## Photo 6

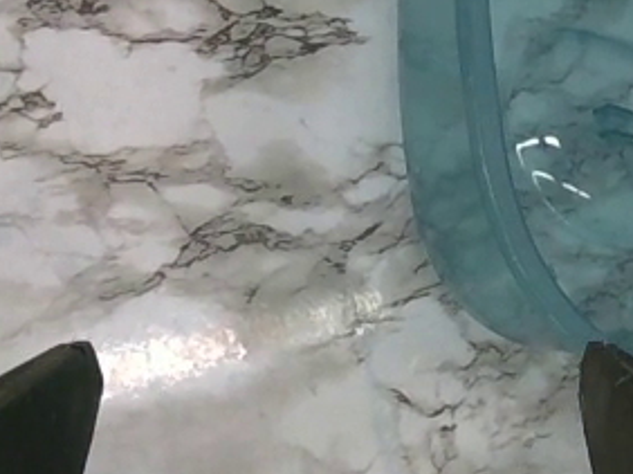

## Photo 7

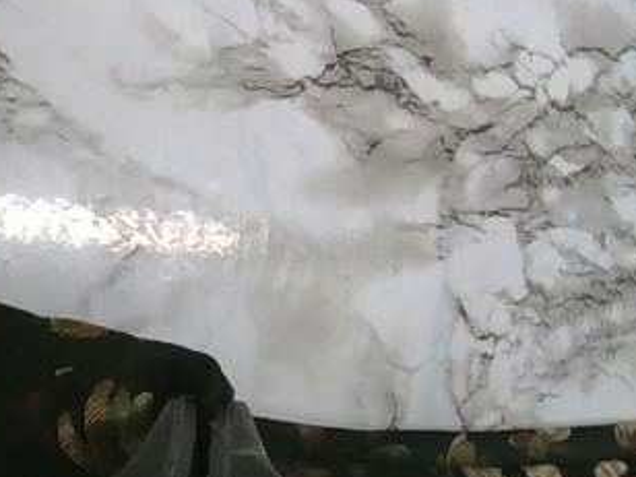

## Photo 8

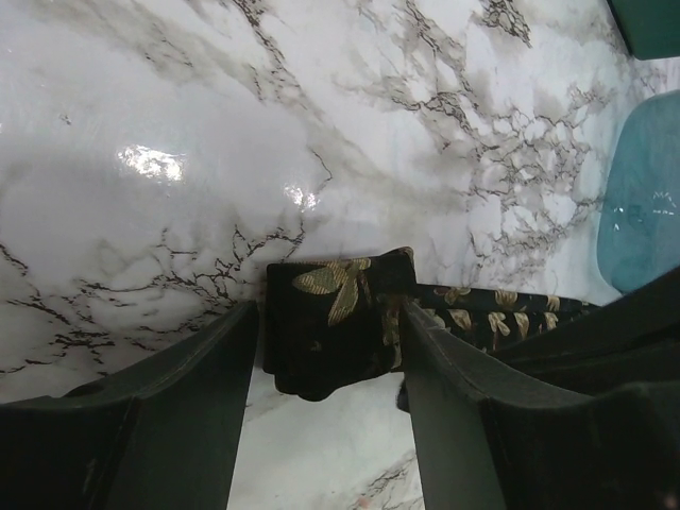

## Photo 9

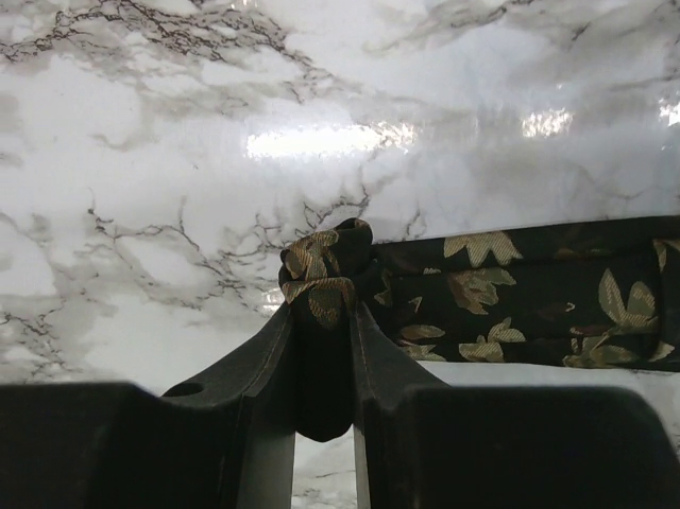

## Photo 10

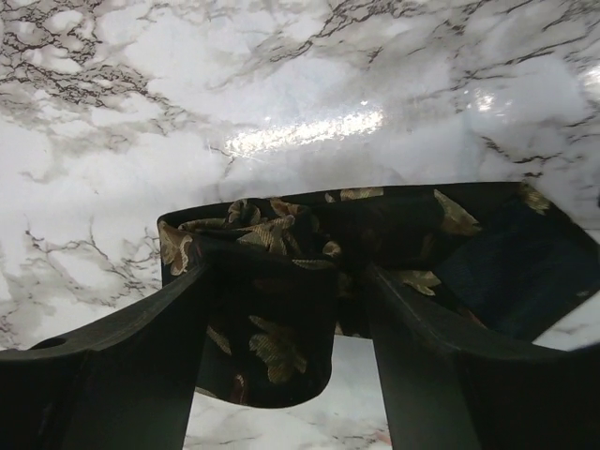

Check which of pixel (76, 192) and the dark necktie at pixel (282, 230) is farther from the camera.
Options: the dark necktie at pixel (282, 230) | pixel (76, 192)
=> pixel (76, 192)
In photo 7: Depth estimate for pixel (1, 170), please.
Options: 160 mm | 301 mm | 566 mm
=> 160 mm
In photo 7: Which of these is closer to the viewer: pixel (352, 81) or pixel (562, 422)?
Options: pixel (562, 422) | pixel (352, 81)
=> pixel (352, 81)
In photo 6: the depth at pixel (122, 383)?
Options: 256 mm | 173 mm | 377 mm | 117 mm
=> 256 mm
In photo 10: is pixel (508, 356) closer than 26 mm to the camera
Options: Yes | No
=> No
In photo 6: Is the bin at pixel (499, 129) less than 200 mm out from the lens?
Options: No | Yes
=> No
